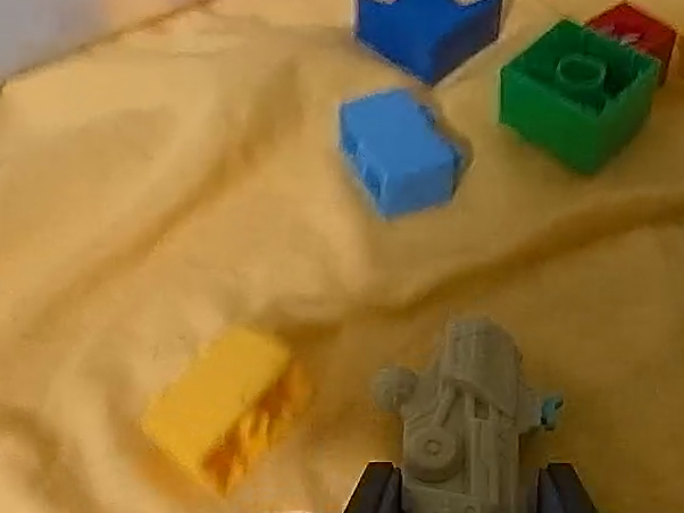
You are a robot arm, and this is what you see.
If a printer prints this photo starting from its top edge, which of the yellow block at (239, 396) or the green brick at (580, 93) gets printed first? the green brick
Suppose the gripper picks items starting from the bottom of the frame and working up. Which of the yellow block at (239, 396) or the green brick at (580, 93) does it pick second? the green brick
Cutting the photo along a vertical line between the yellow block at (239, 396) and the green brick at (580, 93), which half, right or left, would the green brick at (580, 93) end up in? right
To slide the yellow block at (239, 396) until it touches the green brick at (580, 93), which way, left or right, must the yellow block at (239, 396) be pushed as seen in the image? right
